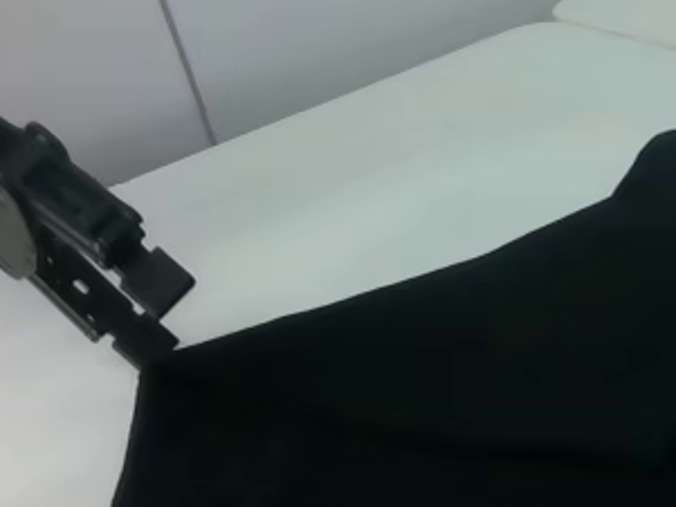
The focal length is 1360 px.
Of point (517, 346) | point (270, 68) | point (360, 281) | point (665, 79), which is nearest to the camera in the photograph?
point (517, 346)

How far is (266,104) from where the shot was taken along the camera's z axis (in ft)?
2.876

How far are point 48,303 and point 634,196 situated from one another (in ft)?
0.915

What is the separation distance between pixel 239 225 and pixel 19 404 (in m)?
0.154

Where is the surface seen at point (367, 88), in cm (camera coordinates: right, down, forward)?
(1.8, -10.1, 83.0)

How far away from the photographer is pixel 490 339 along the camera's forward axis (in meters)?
0.490

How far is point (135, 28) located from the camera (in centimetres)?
83.6

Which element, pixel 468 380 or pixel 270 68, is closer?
pixel 468 380

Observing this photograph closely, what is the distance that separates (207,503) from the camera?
449 mm

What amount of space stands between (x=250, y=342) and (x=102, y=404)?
6.7cm

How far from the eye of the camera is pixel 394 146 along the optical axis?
720 millimetres

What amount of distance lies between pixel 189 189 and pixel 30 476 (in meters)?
0.265

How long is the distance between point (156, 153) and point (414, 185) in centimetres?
25.2

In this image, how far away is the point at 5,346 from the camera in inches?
24.77

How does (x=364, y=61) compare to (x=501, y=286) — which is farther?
(x=364, y=61)

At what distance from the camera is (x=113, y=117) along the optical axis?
2.787 feet

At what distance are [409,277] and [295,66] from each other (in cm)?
33.4

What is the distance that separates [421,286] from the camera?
53.9 cm

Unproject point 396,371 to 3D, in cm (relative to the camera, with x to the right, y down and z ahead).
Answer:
(2.1, 4.2, 48.8)

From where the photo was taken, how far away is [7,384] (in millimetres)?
591

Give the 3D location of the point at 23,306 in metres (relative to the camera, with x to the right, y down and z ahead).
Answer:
(-0.146, 0.025, 0.667)

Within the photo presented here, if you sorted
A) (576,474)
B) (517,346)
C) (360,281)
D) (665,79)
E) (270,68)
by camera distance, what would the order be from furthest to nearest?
(270,68)
(665,79)
(360,281)
(517,346)
(576,474)
